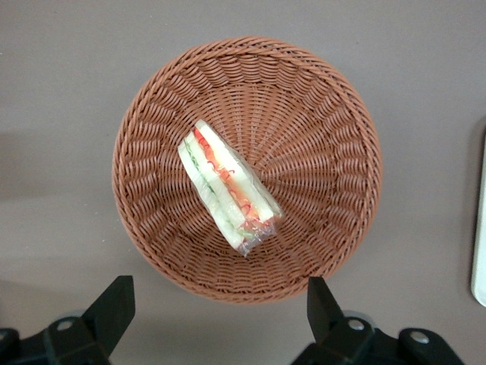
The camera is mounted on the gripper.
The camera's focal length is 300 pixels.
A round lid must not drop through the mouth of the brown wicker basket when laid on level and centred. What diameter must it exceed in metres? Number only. 0.272
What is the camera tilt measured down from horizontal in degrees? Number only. 80
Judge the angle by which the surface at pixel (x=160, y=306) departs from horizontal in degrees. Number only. 0
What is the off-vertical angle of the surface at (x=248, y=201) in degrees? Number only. 49
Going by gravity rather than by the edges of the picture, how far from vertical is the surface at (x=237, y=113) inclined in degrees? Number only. 87
